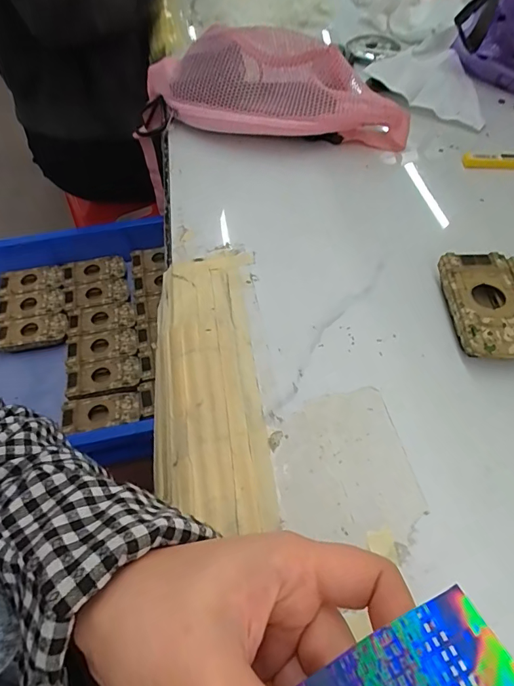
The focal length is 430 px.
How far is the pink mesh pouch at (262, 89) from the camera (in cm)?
48.4
